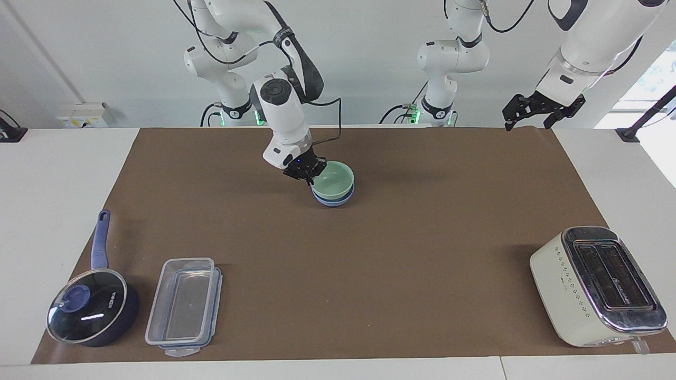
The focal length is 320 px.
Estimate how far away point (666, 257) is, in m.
0.969
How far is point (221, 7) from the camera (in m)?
0.734
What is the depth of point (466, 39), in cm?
106.2
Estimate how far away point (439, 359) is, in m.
0.786
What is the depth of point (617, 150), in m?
1.220
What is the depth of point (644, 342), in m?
0.693
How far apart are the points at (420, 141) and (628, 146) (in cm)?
79.7
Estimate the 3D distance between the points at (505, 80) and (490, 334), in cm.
153.7
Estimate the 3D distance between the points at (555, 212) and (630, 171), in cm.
39.8
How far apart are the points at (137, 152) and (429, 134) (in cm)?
107.1
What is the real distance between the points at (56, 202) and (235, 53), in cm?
74.3
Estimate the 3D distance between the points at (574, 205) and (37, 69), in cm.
248.6
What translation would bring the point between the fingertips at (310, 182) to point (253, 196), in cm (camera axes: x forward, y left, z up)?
6.9, 19.2, -4.3
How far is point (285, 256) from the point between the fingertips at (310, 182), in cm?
23.0
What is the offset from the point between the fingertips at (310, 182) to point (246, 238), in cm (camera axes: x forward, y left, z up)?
-2.0, 18.7, -16.7
